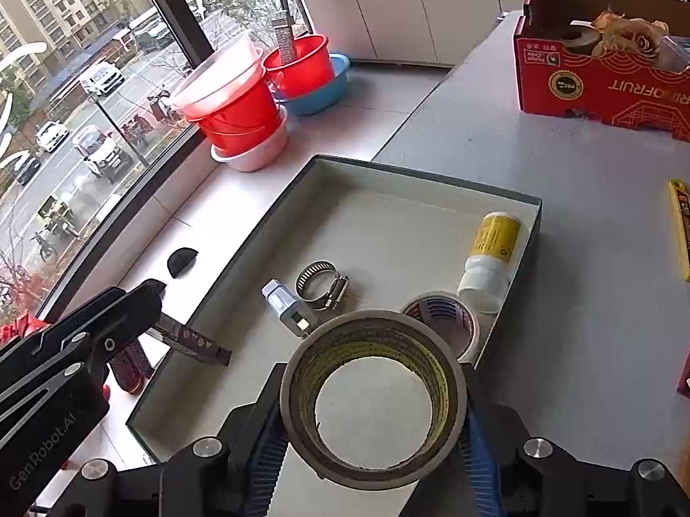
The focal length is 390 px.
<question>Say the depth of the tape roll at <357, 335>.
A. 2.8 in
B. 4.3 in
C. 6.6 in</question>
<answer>B. 4.3 in</answer>
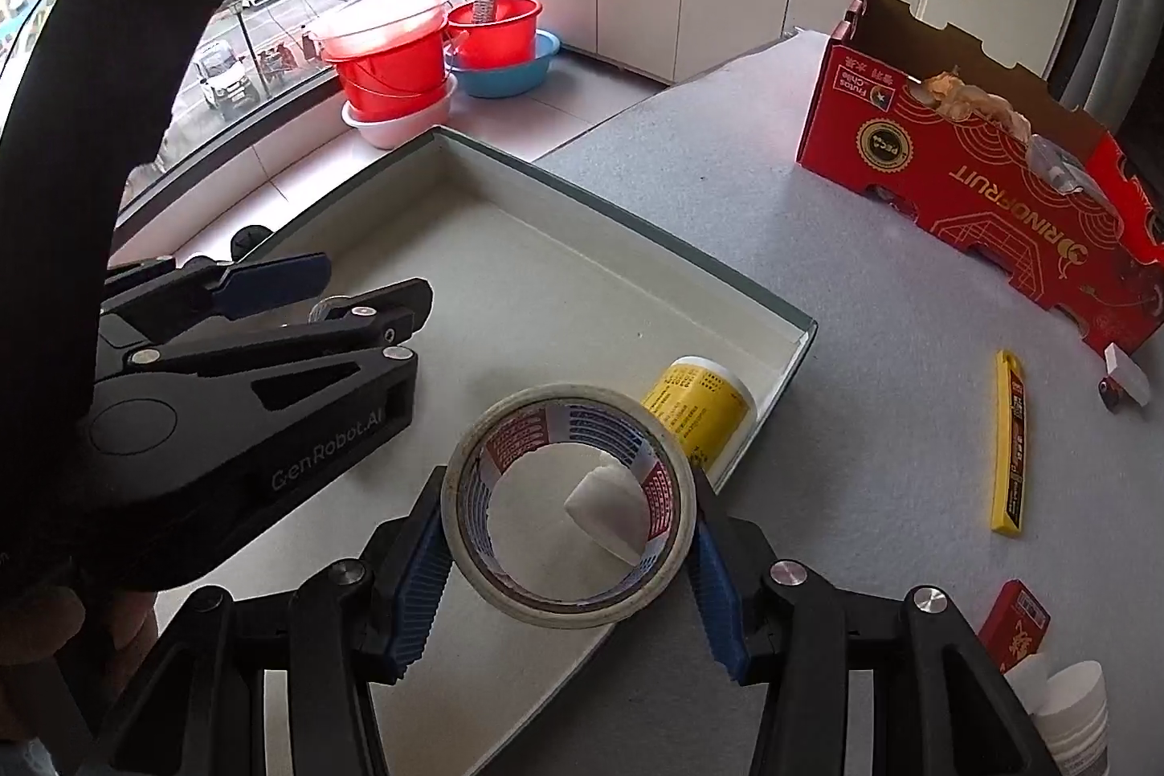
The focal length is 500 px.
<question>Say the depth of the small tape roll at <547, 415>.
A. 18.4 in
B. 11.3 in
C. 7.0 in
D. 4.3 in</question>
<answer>D. 4.3 in</answer>
